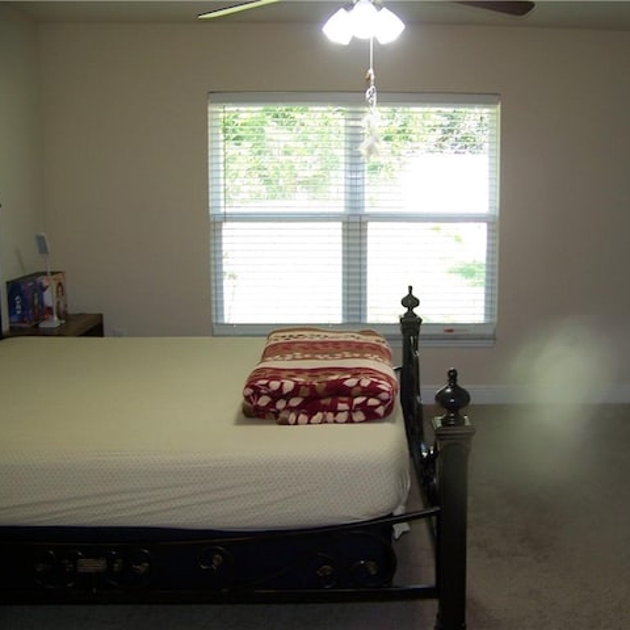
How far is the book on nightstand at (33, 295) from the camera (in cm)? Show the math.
Edge pixels: (6, 300), (67, 300)
Actual span: about 31.6 cm
Apparent span = 67 - 6 = 61 px
Focal length: about 880 px
Depth = focal length * actual span / apparent span = 880 * 31.6 / 61 = 455.9 cm
